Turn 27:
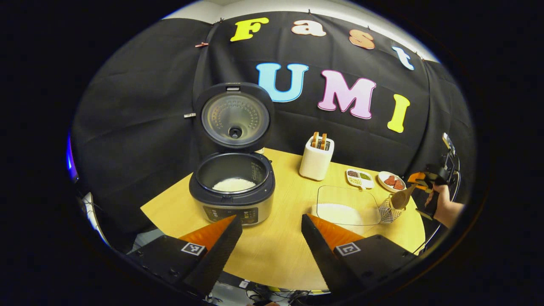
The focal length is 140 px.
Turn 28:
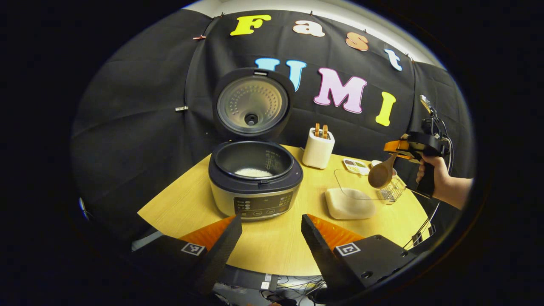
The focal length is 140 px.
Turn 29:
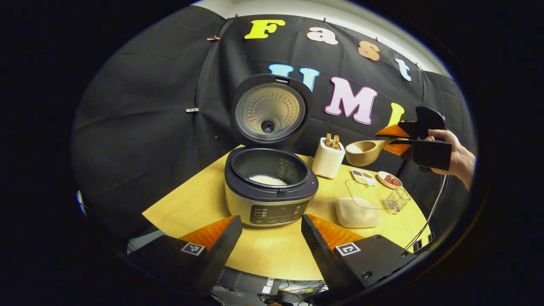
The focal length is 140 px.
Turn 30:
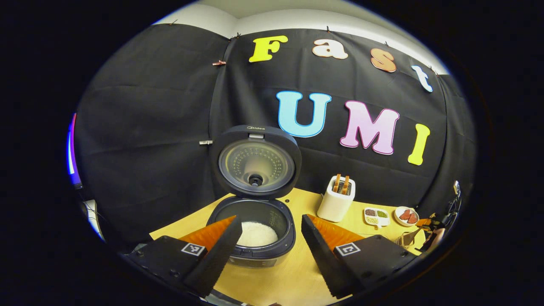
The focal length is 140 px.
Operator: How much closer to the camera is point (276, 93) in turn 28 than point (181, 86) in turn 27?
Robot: 32.5 centimetres
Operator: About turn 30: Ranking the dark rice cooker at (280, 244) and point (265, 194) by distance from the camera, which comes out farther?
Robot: Point (265, 194)
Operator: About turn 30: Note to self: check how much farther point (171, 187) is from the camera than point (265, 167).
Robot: 34.0 centimetres
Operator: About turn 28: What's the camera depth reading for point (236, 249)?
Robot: 23.3 centimetres
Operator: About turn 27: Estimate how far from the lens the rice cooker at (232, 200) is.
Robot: 27.4 centimetres
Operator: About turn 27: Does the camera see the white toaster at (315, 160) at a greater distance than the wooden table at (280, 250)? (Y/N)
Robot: Y
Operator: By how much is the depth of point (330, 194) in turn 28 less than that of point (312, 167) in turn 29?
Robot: 25.2 centimetres
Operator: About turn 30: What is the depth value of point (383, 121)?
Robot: 56.0 centimetres
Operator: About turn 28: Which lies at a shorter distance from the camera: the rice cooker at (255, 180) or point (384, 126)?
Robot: The rice cooker at (255, 180)
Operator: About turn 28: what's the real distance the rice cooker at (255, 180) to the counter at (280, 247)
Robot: 19.5 centimetres
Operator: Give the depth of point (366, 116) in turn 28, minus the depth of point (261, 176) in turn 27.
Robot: 31.2 centimetres
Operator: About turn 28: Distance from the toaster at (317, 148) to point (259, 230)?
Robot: 44.5 centimetres
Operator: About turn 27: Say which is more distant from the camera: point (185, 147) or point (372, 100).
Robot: Point (185, 147)
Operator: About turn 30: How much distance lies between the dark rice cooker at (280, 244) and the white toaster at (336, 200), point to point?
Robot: 31.5 centimetres
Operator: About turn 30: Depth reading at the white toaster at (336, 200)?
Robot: 46.2 centimetres
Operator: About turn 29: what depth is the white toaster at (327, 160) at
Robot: 58.0 centimetres
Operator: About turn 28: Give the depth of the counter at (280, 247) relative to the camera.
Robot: 25.4 centimetres
